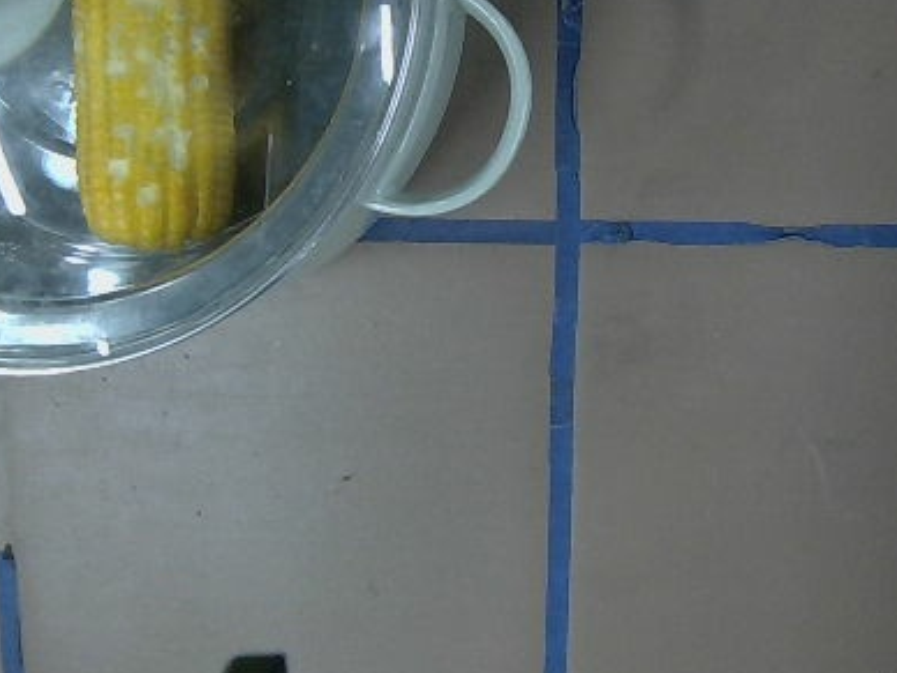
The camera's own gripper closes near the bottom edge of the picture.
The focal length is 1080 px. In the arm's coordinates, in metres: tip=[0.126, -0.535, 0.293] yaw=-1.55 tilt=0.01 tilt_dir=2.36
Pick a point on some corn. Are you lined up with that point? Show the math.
Corn: at (158, 52)
Going straight down, the gripper lands at: (567, 334)
Offset right in the picture ≈ -0.132 m
Offset up in the picture ≈ 0.112 m
Picture right, in the arm's axes = (cos(yaw), sin(yaw)) = (cos(-1.55), sin(-1.55)) = (0.021, -1.000)
Picture up, in the arm's axes = (-sin(yaw), cos(yaw)) = (1.000, 0.021)
Move = offset right · picture right + offset up · picture up = -0.132 · (0.021, -1.000) + 0.112 · (1.000, 0.021) = (0.109, 0.134) m
New position = tip + move = (0.126, -0.535) + (0.109, 0.134) = (0.235, -0.401) m
Distance to move = √(0.109² + 0.134²) = 0.173 m
Lined up (within 0.02 m)? 0.173 ≥ 0.02, so no
